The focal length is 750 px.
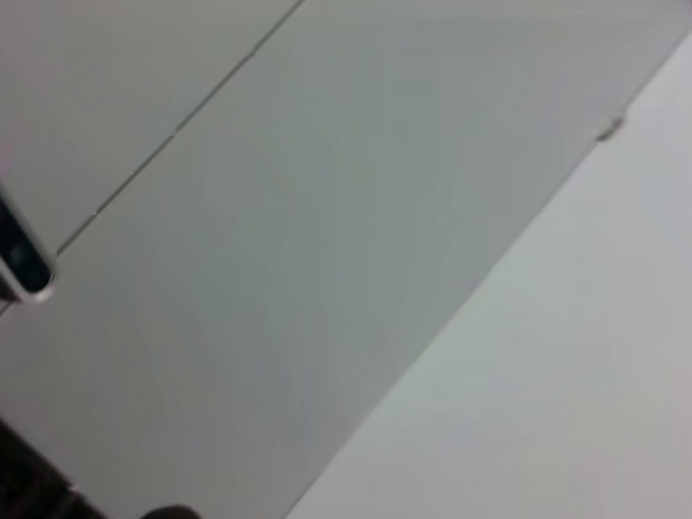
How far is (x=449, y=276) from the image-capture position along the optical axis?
32.11 inches

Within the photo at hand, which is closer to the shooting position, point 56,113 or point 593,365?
point 56,113

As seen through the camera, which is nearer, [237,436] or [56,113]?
[56,113]

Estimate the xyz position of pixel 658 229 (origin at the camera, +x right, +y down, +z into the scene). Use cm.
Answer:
(31.9, -3.1, 77.4)

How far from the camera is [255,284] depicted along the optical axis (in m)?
0.702

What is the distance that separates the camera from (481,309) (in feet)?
2.688

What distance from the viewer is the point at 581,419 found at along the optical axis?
67.0cm

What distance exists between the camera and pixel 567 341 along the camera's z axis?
73.5 cm

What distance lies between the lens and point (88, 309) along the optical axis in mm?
630

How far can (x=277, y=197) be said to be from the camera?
69.6cm

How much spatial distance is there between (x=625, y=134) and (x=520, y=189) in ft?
0.521

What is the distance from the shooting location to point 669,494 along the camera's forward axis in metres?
0.586

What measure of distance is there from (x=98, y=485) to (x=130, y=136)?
30.7cm

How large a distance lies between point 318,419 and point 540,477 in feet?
0.753

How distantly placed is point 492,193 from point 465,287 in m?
0.107

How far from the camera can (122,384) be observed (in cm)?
65.6

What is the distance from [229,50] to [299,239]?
0.182 metres

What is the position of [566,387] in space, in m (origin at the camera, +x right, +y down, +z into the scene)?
(0.206, 0.120, 0.700)

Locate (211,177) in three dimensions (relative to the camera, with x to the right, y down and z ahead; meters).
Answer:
(-0.118, -0.072, 0.661)

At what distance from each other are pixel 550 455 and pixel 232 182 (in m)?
0.372
